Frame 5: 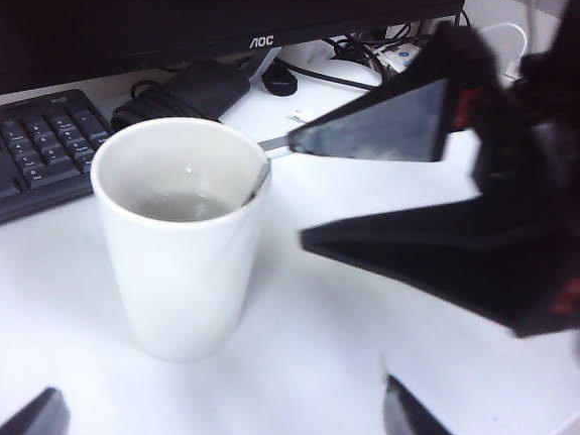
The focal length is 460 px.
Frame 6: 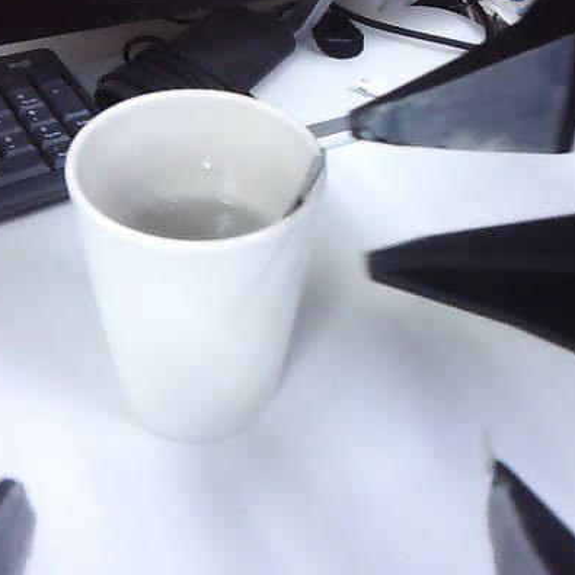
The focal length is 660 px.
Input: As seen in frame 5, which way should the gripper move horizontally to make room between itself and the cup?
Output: Right.
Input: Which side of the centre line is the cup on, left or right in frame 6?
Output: Left.
